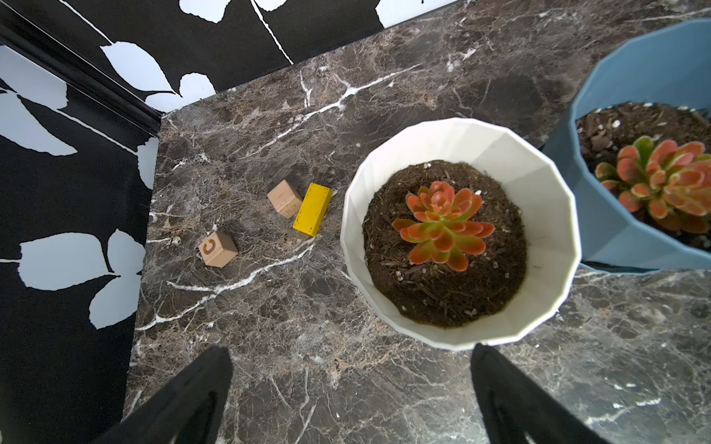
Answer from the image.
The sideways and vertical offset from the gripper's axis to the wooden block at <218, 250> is 0.162 meters left and 0.088 meters down.
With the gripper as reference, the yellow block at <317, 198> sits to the left.
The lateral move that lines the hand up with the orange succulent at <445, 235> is 0.066 meters right.
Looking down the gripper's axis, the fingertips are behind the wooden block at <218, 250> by 0.195 meters.
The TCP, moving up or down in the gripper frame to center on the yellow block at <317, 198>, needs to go 0.034 meters down.
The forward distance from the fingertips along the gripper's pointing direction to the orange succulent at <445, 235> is 0.085 meters.
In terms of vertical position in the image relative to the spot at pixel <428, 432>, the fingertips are further up.
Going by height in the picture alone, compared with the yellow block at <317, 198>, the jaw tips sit lower.
